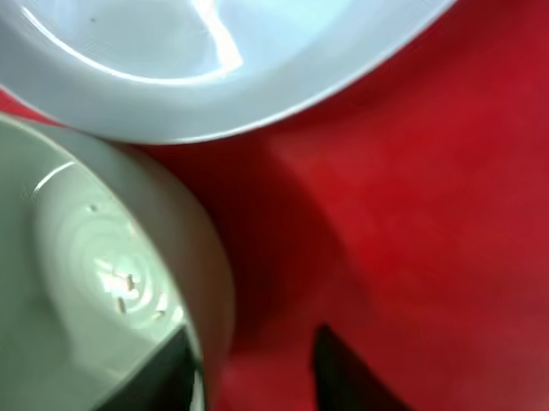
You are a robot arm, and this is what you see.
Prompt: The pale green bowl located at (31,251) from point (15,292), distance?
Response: 0.015 metres

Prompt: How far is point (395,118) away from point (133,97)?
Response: 0.074 metres

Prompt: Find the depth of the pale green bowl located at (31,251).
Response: 0.129 metres

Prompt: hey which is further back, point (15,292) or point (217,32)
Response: point (15,292)

